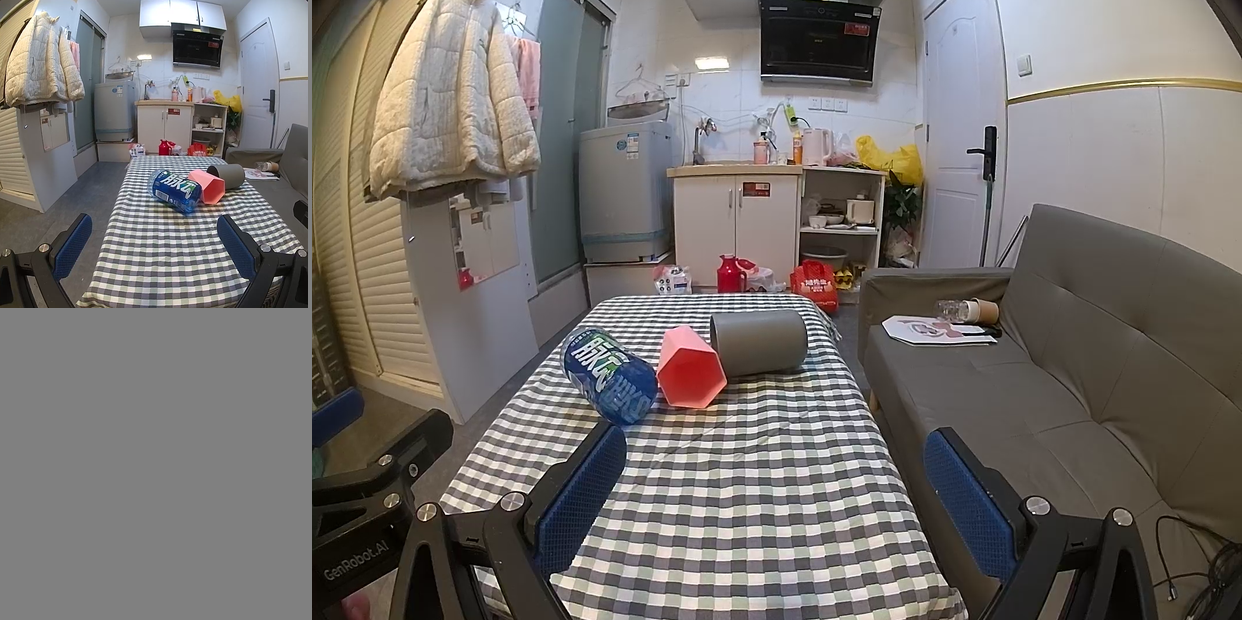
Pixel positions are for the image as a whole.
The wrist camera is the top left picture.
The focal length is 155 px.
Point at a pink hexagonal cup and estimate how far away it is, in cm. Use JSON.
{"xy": [210, 186], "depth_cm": 32.9}
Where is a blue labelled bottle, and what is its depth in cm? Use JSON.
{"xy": [176, 190], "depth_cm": 30.3}
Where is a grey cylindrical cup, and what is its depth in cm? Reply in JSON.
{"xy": [229, 174], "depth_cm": 37.3}
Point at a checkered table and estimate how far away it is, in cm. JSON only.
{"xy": [172, 251], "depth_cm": 22.8}
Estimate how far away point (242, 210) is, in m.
0.310
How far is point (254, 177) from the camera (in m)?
0.907
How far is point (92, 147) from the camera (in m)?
1.910
